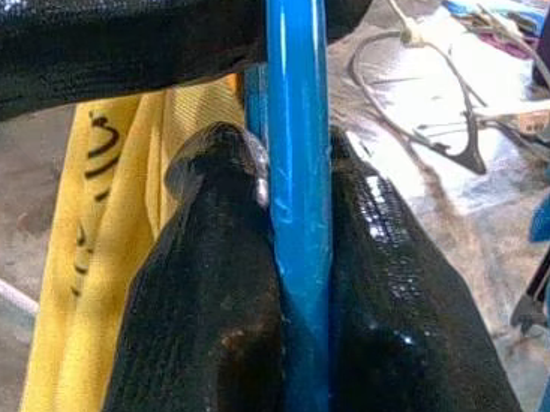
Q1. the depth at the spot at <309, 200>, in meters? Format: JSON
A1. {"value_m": 0.067}

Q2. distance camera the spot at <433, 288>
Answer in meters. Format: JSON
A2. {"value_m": 0.065}

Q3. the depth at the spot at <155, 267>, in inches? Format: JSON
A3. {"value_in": 2.6}

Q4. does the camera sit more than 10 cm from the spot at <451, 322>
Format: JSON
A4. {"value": false}

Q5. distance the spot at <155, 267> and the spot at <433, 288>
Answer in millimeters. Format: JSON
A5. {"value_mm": 30}

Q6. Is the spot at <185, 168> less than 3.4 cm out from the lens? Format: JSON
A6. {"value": false}

